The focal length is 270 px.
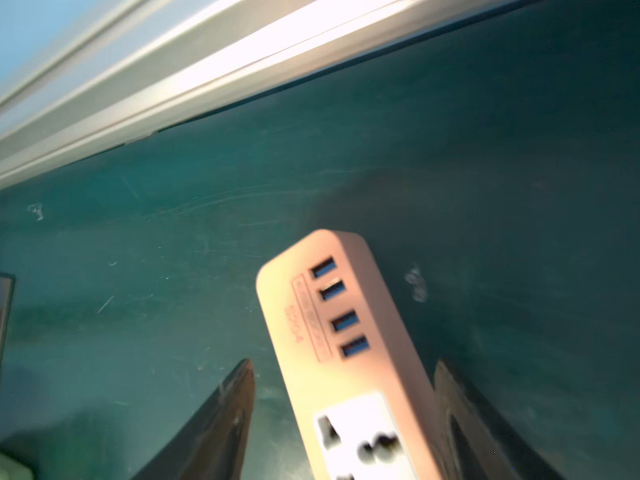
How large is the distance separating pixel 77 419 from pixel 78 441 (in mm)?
16

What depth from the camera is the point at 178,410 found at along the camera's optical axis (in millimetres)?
193

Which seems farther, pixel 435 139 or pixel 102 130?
pixel 102 130

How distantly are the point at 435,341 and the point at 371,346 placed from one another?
32mm

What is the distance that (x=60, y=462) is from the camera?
0.26 m

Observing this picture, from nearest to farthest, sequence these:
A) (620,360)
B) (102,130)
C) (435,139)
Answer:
(620,360) < (435,139) < (102,130)

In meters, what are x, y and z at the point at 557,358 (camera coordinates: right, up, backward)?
(0.090, -0.041, -0.097)

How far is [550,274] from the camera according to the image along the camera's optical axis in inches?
3.93

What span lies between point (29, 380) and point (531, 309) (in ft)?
1.45

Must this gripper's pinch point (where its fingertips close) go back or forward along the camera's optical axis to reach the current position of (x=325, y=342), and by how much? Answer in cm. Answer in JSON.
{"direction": "forward", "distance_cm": 2.2}

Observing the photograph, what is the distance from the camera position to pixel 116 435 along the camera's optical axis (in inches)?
8.82

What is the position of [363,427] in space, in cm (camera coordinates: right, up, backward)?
(1.8, -6.8, -10.8)

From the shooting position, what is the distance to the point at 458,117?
0.12 metres

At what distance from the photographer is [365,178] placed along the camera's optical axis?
13.9cm

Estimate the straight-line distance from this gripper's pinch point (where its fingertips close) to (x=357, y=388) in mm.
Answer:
18

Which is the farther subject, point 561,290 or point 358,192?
point 358,192

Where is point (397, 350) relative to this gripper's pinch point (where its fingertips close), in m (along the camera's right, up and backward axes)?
(0.024, 0.005, -0.012)

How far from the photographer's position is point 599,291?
3.63 inches

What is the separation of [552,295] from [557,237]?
21mm

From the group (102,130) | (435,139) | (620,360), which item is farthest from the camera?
(102,130)

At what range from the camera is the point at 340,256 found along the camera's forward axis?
116 millimetres

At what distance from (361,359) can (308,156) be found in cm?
10.6

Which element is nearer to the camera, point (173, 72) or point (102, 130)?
point (173, 72)

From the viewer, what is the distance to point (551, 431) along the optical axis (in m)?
0.10

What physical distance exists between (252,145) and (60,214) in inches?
10.51

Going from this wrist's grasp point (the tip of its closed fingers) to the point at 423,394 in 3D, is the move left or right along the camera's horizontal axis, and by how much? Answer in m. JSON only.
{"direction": "right", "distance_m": 0.034}

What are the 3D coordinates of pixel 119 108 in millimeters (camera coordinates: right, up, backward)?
(-121, 75, -169)
